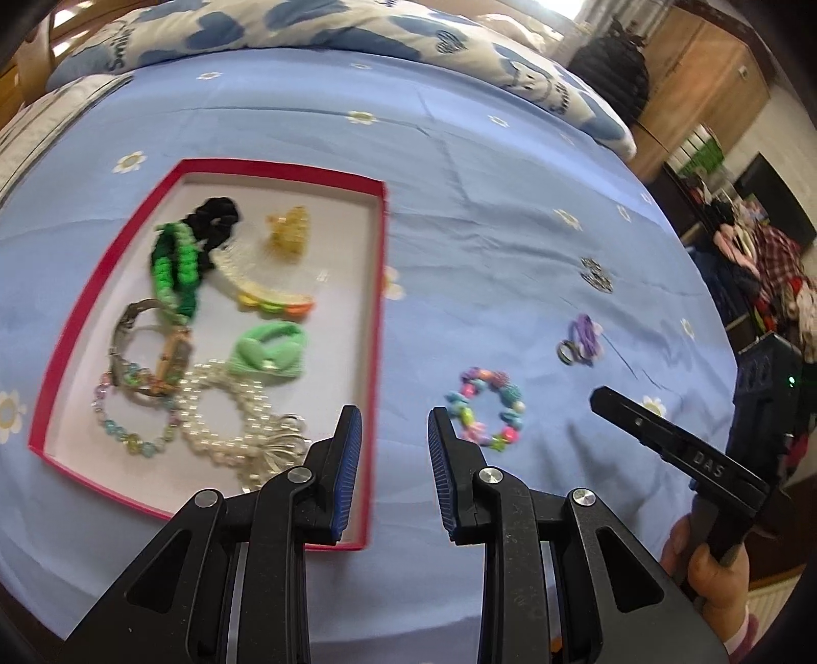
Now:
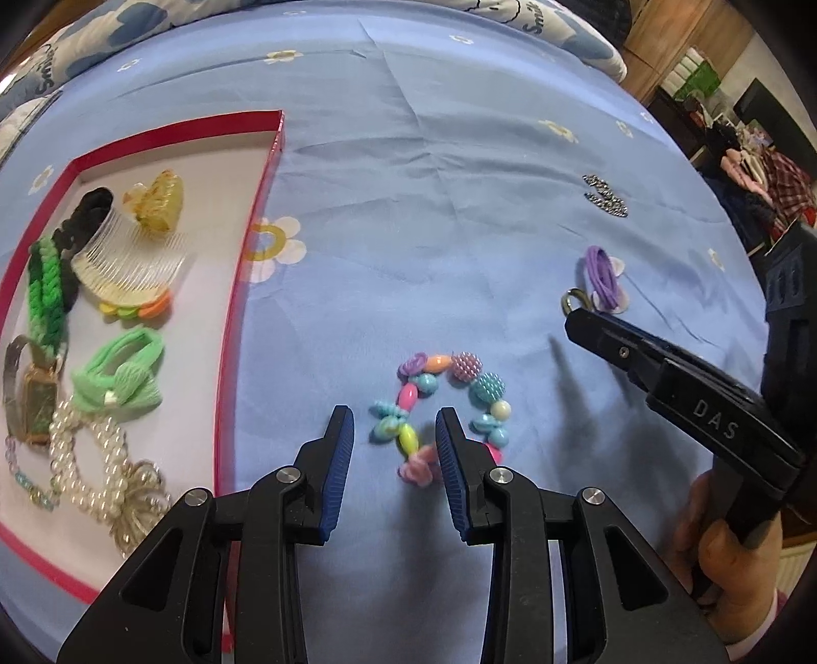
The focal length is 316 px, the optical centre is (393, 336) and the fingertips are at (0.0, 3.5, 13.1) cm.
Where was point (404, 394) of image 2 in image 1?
[466, 389]
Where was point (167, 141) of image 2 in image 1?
[280, 176]
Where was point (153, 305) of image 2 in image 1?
[301, 307]
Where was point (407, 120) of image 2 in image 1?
[463, 204]
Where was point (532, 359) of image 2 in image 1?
[537, 380]
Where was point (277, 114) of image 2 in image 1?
[380, 184]
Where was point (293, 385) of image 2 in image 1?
[401, 377]
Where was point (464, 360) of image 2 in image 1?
[500, 375]
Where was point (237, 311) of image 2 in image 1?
[380, 324]
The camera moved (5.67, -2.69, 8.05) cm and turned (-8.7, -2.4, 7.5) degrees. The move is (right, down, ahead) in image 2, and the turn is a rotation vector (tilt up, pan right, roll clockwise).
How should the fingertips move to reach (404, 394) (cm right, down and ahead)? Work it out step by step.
In image 1: (466, 389)
Lens distortion: small
With the camera's turn undone = (466, 389) rotated by (8.7, 2.4, -7.5) degrees = (482, 330)
Parallax in x = 482 - 404 = 78 px
Pixels from centre = 482 - 393 = 89 px
Depth = (focal length · move right - pixels from centre · move ahead) / parallax = (316 · 5.67 - 89 · 8.05) / 78 = (1791.72 - 716.45) / 78 = 1075.27 / 78 = 13.8 cm
Right of the camera = (x - centre x) · depth / focal length = (404 - 393) · 13.8 / 316 = 0.5 cm
Down from the camera = (y - centre y) · depth / focal length = (394 - 336) · 13.8 / 316 = 2.5 cm
Offset = (right, down, depth) - fingertips = (0.5, 2.5, 13.8) - (0.0, 3.5, 13.1) = (0.5, -1.0, 0.7) cm
Between the fingers? maybe
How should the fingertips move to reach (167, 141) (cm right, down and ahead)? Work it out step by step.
In image 1: (280, 176)
Lens distortion: too large to triangulate
Depth by eye ≈ 15.9 cm
Right of the camera ≈ -17.3 cm
Down from the camera ≈ -14.9 cm
Offset = (right, down, depth) - fingertips = (-17.3, -14.9, 15.9) - (0.0, 3.5, 13.1) = (-17.3, -18.4, 2.8) cm
Between the fingers? no
